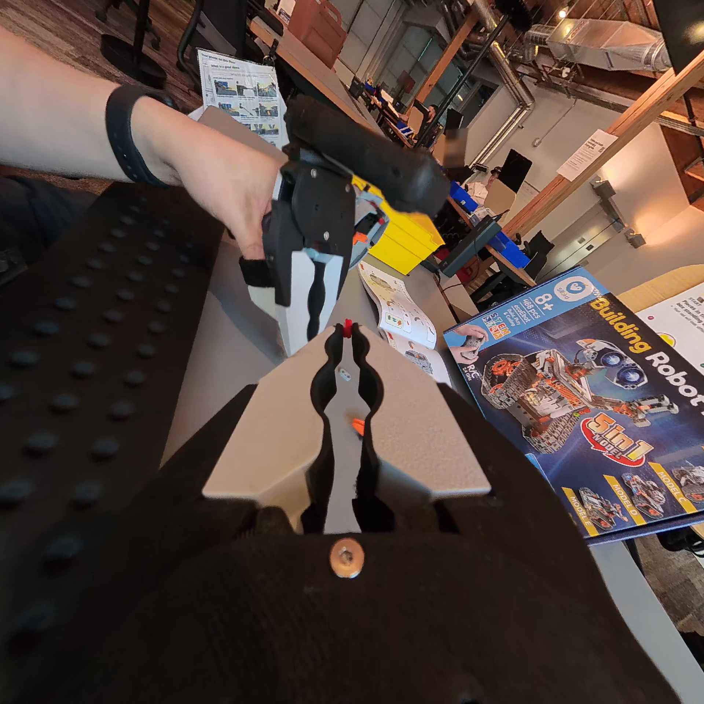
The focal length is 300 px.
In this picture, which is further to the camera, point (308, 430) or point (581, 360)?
point (581, 360)

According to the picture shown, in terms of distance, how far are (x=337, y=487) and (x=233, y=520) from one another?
7.74 inches

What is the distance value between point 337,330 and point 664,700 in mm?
114

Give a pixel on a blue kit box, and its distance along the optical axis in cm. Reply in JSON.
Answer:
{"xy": [586, 396], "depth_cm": 36.6}

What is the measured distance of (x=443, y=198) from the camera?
17.3 cm

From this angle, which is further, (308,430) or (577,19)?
(577,19)

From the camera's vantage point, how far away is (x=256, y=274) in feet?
0.77

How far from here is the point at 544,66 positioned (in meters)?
4.99

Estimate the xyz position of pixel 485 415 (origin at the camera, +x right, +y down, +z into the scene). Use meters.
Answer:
(0.188, 0.089, 0.417)

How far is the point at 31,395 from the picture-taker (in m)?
0.15

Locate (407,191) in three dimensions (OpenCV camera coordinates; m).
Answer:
(0.031, -0.089, 0.165)

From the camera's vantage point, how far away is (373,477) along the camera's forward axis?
0.240 feet

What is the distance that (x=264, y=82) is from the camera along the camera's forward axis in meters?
1.35

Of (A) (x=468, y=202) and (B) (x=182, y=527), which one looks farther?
(A) (x=468, y=202)

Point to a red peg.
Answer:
(347, 329)

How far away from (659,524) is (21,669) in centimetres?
45.9

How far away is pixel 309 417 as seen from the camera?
83 millimetres

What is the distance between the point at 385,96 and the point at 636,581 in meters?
5.41

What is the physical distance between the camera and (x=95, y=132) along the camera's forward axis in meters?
0.21
